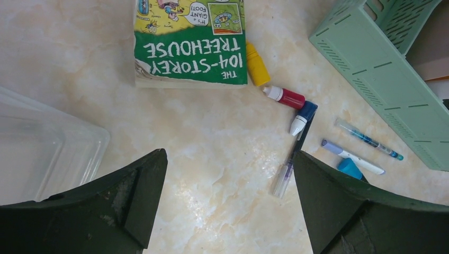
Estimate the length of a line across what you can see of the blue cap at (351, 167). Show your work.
Actual span ≈ 3.7 cm
Opposite edges: (340, 162), (361, 173)
Apparent span = √((361 - 340)² + (173 - 162)²) = 24 px
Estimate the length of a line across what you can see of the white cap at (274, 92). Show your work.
Actual span ≈ 2.6 cm
Opposite edges: (263, 88), (281, 95)
Apparent span = √((281 - 263)² + (95 - 88)²) = 19 px
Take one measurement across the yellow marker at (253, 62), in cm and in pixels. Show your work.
Actual span ≈ 5.4 cm
Opposite edges: (246, 45), (263, 84)
Apparent span = √((263 - 246)² + (84 - 45)²) = 43 px
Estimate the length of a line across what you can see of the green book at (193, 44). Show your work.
Actual span ≈ 12.7 cm
Opposite edges: (135, 44), (245, 44)
Apparent span = 245 - 135 = 110 px
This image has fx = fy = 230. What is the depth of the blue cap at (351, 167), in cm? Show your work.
Depth = focal length · actual span / apparent span = 230 · 3.7 / 24 = 35.5 cm
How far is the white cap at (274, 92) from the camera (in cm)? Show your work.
Depth = focal length · actual span / apparent span = 230 · 2.6 / 19 = 31.5 cm
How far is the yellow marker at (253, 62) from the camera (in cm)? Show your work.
Depth = focal length · actual span / apparent span = 230 · 5.4 / 43 = 28.9 cm
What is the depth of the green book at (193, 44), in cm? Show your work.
Depth = focal length · actual span / apparent span = 230 · 12.7 / 110 = 26.6 cm
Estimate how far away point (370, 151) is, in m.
0.364
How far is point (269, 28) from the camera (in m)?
0.317
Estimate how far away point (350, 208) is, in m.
0.078
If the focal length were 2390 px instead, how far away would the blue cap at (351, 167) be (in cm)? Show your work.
Depth = focal length · actual span / apparent span = 2390 · 3.7 / 24 = 368.5 cm
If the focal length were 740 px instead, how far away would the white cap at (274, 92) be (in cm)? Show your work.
Depth = focal length · actual span / apparent span = 740 · 2.6 / 19 = 101.3 cm
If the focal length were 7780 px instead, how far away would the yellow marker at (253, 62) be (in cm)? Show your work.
Depth = focal length · actual span / apparent span = 7780 · 5.4 / 43 = 977.0 cm
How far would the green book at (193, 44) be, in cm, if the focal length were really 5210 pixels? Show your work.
Depth = focal length · actual span / apparent span = 5210 · 12.7 / 110 = 601.5 cm
